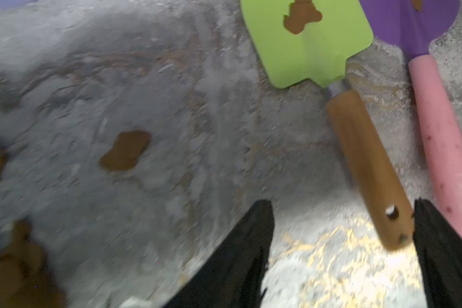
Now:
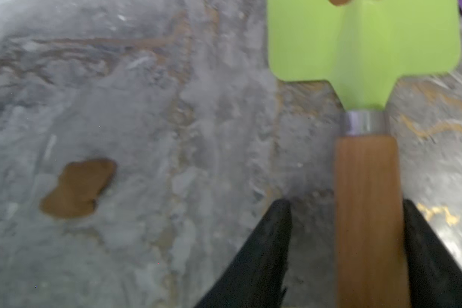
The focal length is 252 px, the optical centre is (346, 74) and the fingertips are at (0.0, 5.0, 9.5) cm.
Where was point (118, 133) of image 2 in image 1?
[152, 114]
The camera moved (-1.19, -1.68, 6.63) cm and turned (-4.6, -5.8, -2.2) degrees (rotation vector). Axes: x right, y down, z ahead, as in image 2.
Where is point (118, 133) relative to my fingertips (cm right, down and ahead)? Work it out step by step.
Match in image 1: (152, 114)
Lens distortion: small
Corrected for the turn = (152, 114) rotated by (4.6, 5.8, 2.2) degrees = (190, 85)
Shift in x = 190 − 118 = 72 px
Pixels from centre = 190 − 346 = -156 px
Depth = (focal length × move right − pixels from centre × move ahead) / shift = (252 × (-1.19) − (-156) × 6.63) / 72 = (-299.88 − (-1034.28)) / 72 = 734.4 / 72 = 10.2 cm
Right of the camera ≈ -9.2 cm
Down from the camera ≈ 2.2 cm
From the fingertips = (right, down, depth) − fingertips = (-9.2, 2.2, 10.2) − (0.0, 5.0, 9.5) = (-9.2, -2.8, 0.7) cm
Between the fingers? no
